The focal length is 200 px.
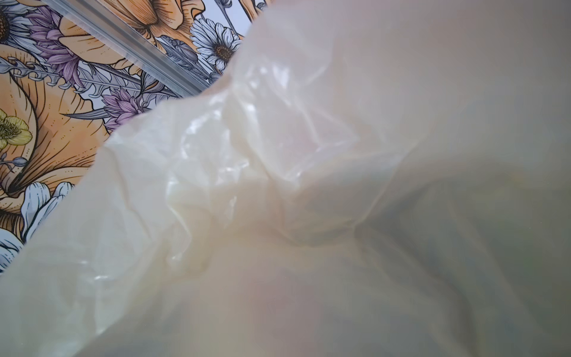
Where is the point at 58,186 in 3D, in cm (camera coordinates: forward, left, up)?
(37.7, 41.7, 0.6)

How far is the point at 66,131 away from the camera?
1.211 ft

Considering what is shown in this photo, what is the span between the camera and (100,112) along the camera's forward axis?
39.7 centimetres

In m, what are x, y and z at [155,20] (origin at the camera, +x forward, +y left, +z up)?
(0.333, 0.207, 0.264)

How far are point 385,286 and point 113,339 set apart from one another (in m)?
0.214

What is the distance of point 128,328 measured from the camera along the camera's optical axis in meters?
0.163

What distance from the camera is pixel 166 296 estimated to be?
16.4 centimetres

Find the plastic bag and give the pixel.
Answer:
(278, 185)

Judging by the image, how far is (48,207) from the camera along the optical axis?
0.374m

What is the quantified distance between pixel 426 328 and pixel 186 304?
168mm

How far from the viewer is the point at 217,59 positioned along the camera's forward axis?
37.2cm

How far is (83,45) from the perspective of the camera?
0.361 meters

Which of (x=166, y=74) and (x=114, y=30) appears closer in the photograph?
(x=114, y=30)

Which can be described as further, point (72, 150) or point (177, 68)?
point (177, 68)

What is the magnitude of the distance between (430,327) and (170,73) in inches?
22.68

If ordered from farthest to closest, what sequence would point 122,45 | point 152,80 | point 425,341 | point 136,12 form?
point 152,80
point 122,45
point 136,12
point 425,341

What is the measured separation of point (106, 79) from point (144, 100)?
0.222 ft

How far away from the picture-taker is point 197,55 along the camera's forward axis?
1.257 feet
